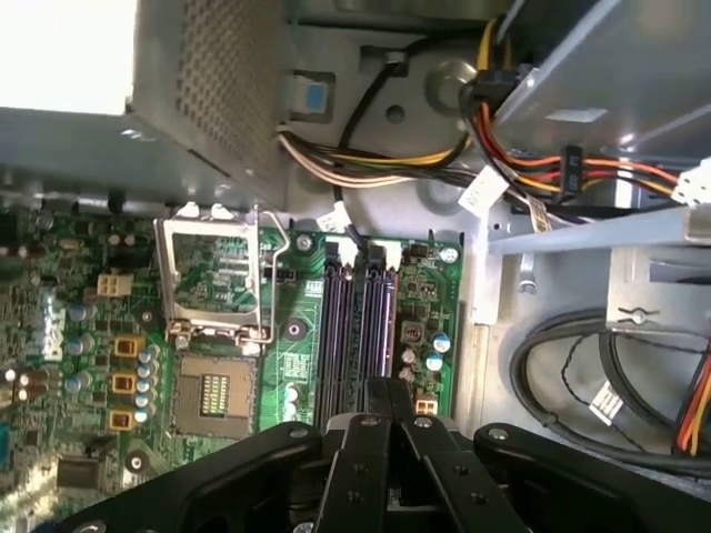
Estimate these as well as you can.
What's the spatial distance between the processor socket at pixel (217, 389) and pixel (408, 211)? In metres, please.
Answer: 0.133 m.
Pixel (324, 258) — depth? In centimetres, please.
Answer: 20.2 cm.
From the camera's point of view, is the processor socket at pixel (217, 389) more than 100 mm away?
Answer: Yes.
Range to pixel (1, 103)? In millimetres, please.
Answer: 77 mm.
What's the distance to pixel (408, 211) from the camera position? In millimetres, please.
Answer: 228 mm.
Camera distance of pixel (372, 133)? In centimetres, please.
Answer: 22.6 cm.
